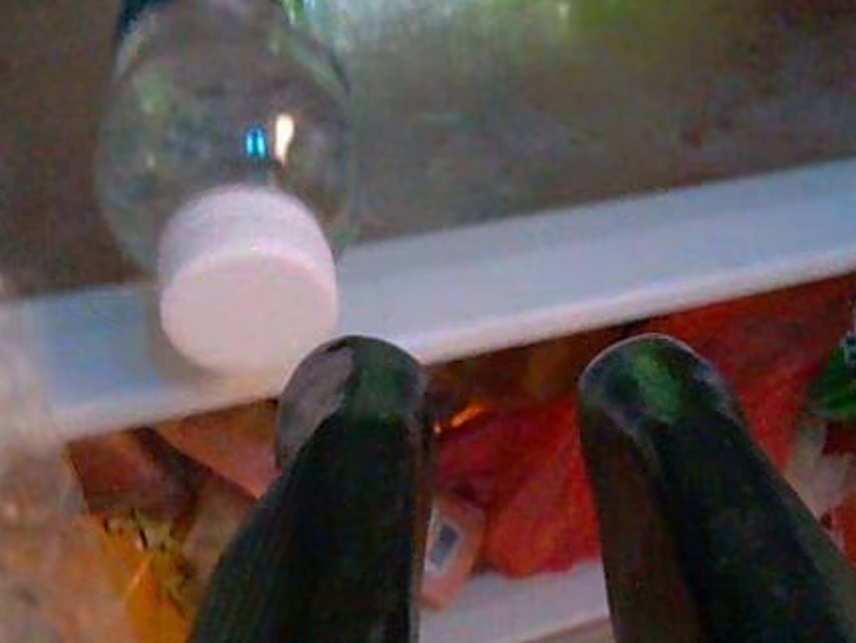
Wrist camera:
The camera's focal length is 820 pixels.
How wide is the white cap from the gripper's point of view? I need it in centimetres.
Answer: 3.4 centimetres
distance from camera to the bottle at 226,150? I need it in centimetres.
Answer: 17.5 centimetres
How far does the camera sit from the white cap? I need it in centimetres.
Answer: 16.0 centimetres
